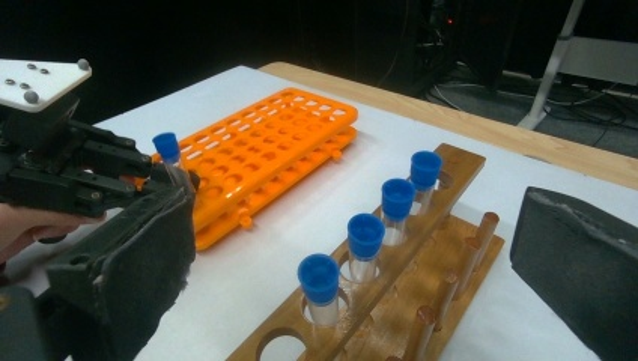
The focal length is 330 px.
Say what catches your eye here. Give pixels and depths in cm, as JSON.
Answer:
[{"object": "wooden rack", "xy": [452, 248], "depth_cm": 26.4}]

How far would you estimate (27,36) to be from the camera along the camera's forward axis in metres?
0.794

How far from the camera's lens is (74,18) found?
86.5 cm

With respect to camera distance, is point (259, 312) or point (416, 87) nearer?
point (259, 312)

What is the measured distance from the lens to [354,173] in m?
0.374

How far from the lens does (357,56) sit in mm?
1619

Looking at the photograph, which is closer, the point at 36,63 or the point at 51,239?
the point at 36,63

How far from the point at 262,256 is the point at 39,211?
6.53 inches

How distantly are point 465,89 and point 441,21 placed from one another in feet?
1.368

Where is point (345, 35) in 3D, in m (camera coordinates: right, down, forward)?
(0.131, -0.701, 1.581)

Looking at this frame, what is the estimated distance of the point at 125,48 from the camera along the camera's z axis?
39.38 inches

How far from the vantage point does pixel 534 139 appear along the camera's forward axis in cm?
43.3

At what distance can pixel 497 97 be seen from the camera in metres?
1.823

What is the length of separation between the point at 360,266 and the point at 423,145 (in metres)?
0.287

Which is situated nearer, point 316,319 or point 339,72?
point 316,319

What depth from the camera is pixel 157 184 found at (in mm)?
255

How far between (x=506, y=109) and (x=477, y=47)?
36.4cm

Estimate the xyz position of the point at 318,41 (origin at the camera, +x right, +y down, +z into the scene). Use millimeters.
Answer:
(-1, -701, 1651)
